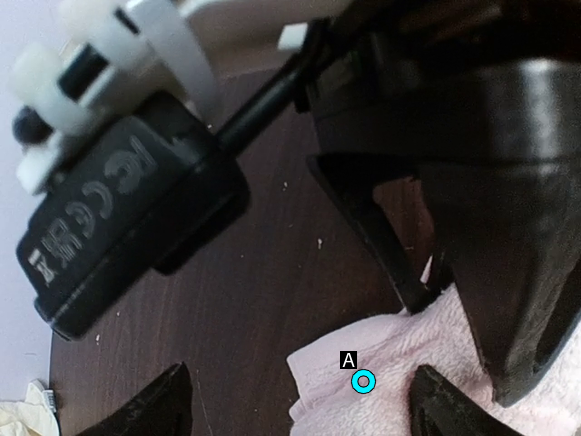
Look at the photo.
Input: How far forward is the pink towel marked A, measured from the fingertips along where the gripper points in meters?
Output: 0.008
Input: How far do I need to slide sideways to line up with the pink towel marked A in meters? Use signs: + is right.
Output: 0.023
